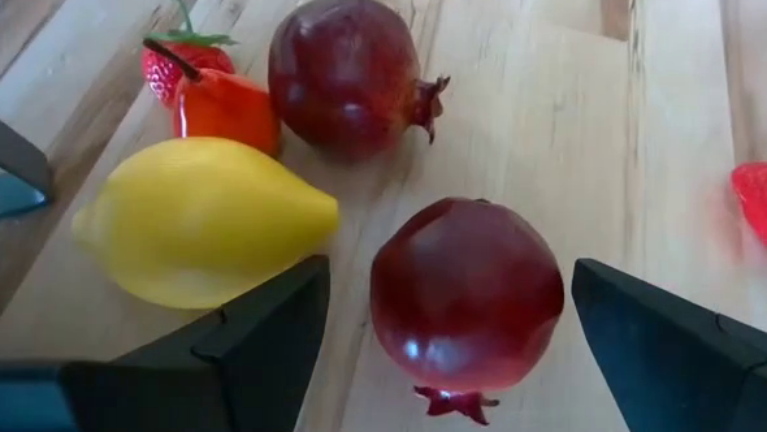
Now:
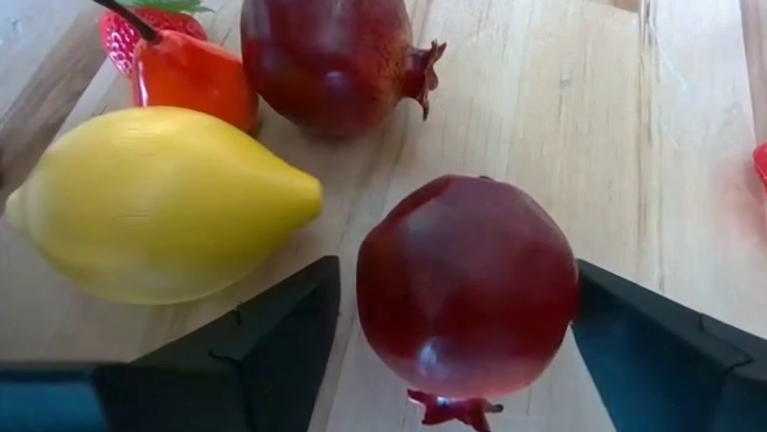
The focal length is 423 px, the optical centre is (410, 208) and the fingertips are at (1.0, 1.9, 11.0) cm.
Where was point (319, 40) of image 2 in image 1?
[338, 78]
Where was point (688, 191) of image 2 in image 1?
[670, 208]
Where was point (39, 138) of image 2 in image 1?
[87, 157]
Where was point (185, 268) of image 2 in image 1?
[219, 277]
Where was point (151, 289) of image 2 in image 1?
[189, 295]
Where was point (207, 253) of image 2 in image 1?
[238, 263]
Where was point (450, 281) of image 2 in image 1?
[450, 293]
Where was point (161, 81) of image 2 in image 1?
[199, 112]
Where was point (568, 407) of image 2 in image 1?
[560, 403]
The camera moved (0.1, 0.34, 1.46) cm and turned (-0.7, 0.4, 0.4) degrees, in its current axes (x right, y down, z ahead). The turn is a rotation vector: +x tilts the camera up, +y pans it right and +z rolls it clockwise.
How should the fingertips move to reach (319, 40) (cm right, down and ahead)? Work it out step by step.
In image 1: (338, 78)
Lens distortion: small
With the camera's turn undone = (338, 78) rotated by (0.7, -0.4, -0.4) degrees = (334, 73)
Shift in y = 73 - 40 = 33 px
Pixels from centre = 73 - 208 = -135 px
Depth = (focal length · move down - pixels from centre · move ahead) / shift = (423 · 0.34 - (-135) · 1.46) / 33 = (143.82 - (-197.1)) / 33 = 340.92 / 33 = 10.3 cm
Right of the camera = (x - centre x) · depth / focal length = (319 - 410) · 10.3 / 423 = -2.2 cm
Down from the camera = (y - centre y) · depth / focal length = (40 - 208) · 10.3 / 423 = -4.1 cm
From the fingertips = (right, down, depth) - fingertips = (-2.2, -4.1, 10.3) - (1.0, 1.9, 11.0) = (-3.2, -6.0, -0.7) cm
Between the fingers? no
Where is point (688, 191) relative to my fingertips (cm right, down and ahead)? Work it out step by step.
In image 1: (670, 208)
Lens distortion: small
With the camera's turn undone = (670, 208) rotated by (0.7, -0.4, -0.4) degrees = (666, 201)
Shift in x = 666 - 688 = -22 px
Pixels from centre = 666 - 410 = 256 px
Depth = (focal length · move right - pixels from centre · move ahead) / shift = (423 · 0.1 - 256 · 1.46) / (-22) = (42.3 - 373.76) / (-22) = -331.46 / (-22) = 15.1 cm
Right of the camera = (x - centre x) · depth / focal length = (688 - 410) · 15.1 / 423 = 9.9 cm
Down from the camera = (y - centre y) · depth / focal length = (191 - 208) · 15.1 / 423 = -0.6 cm
From the fingertips = (right, down, depth) - fingertips = (9.9, -0.6, 15.1) - (1.0, 1.9, 11.0) = (8.9, -2.5, 4.1) cm
Between the fingers? no
